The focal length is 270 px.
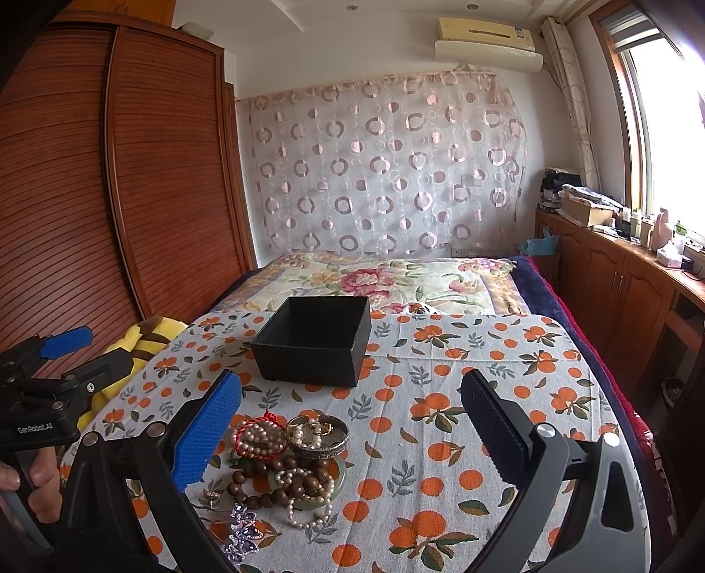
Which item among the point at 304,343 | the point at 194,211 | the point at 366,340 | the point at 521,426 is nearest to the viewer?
the point at 521,426

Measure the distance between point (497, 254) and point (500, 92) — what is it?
4.467 ft

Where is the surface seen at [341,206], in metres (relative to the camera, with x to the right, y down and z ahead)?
(-0.075, -0.741, 2.127)

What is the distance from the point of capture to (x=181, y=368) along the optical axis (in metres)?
0.357

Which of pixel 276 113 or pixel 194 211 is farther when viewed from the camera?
pixel 276 113

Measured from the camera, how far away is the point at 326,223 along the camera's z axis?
221.4cm

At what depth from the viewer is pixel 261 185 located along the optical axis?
216.1 cm

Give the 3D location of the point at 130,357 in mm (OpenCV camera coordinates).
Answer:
(-138, 37, 125)

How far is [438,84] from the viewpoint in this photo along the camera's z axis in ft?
4.987

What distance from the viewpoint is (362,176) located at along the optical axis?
6.511 feet

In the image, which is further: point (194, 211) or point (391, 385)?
point (194, 211)

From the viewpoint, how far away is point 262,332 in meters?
0.334

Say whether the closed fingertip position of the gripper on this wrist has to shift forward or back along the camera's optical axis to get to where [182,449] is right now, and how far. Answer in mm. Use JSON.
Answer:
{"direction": "back", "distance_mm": 69}

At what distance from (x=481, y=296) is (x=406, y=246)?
4.029ft

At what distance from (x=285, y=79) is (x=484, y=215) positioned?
201.7 centimetres

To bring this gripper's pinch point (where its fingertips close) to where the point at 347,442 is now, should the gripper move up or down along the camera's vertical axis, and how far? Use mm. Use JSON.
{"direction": "down", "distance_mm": 103}

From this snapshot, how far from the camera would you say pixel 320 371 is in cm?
30.1

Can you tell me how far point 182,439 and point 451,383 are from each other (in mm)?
288

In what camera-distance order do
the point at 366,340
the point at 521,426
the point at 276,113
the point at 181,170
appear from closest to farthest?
the point at 521,426 < the point at 366,340 < the point at 181,170 < the point at 276,113

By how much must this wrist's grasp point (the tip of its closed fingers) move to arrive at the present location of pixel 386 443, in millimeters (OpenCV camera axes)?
(32, 102, 102)

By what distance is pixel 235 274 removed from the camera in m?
1.377

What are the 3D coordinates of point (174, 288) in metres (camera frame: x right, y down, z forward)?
(-0.721, -0.036, 0.941)

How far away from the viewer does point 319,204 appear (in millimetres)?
2156

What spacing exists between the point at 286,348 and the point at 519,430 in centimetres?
26.4

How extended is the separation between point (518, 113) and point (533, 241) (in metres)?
1.068

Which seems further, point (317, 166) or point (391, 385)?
point (317, 166)

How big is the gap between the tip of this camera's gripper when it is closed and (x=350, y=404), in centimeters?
17.3
